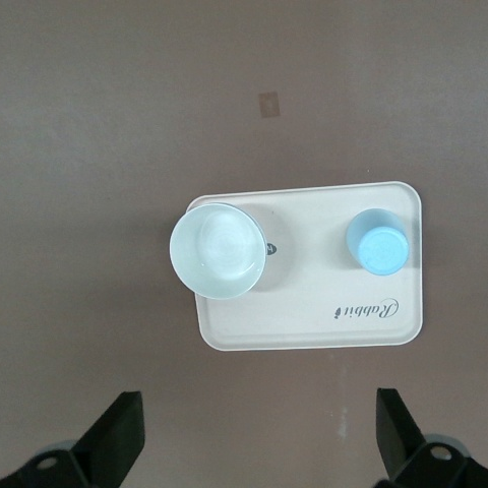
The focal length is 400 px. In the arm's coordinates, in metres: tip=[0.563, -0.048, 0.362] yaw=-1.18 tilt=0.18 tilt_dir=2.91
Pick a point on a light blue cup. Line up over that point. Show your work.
Light blue cup: pixel (377, 243)
Spot straight below the gripper: (307, 231)
Offset right in the image ≈ 0.080 m
Offset up in the image ≈ 0.003 m
Image right, in the arm's axes = (cos(yaw), sin(yaw)) = (cos(-1.18), sin(-1.18)) = (0.381, -0.925)
Image up, in the arm's axes = (-sin(yaw), cos(yaw)) = (0.925, 0.381)
Move = offset right * image right + offset up * image up = 0.080 * (0.381, -0.925) + 0.003 * (0.925, 0.381) = (0.033, -0.073) m
Goal = tip + move = (0.563, -0.048) + (0.033, -0.073) = (0.596, -0.121) m
Distance to move = sqrt(0.033^2 + (-0.073)^2) = 0.080 m
Lined up before moving (within 0.02 m)? 0.080 >= 0.02, so no
